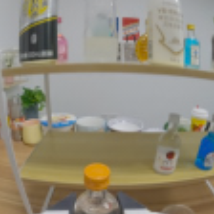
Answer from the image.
From the top-shelf bottles at pixel [100, 16], how far is the shelf at pixel [136, 71]? A rough figure will do. Answer: 3 inches.
Given 10 inches, is the top-shelf bottles at pixel [100, 16] nearer the camera than that? Answer: Yes.
The shelf at pixel [136, 71]: less than 11 inches from camera? Answer: Yes.
Less than 6.3 inches from the camera: is that where the surface at [43, 209] is? Answer: No.
In the actual world, the surface at [117, 102] is how far from the surface at [172, 67]? A rough figure will do. Answer: 75 inches.
Estimate the real-world distance between the surface at [43, 209] and the surface at [14, 79]. A rough figure will do. Answer: 53 inches.
The surface at [172, 67] — depth? A rough figure will do. Answer: 7 inches.
how far away is the surface at [117, 102] from the camera in this shot
A rough figure will do. Answer: 82 inches.
